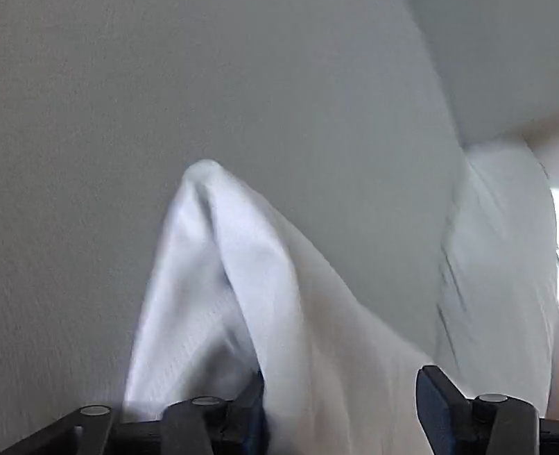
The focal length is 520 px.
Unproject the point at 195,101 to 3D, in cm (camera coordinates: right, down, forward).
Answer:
(-2.6, -3.8, 14.9)

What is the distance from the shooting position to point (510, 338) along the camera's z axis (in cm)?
50.3

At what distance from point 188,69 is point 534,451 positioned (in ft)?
0.436

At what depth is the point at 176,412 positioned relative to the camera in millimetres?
95

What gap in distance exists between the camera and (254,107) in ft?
0.591

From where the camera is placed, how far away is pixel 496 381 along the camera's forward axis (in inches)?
18.47

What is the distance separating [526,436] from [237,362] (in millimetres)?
80

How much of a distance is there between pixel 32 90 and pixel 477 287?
0.493 meters

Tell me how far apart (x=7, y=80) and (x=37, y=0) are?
20mm

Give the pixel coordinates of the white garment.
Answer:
[277, 296]

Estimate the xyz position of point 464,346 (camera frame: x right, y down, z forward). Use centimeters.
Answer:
(18.1, 11.8, 46.6)

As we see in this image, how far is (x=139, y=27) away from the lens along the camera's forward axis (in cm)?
12.7

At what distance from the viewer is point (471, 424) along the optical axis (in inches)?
3.58

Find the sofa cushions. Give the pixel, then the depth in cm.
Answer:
[69,46], 10.6 cm

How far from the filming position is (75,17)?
107 mm

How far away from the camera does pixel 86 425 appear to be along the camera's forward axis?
86 mm
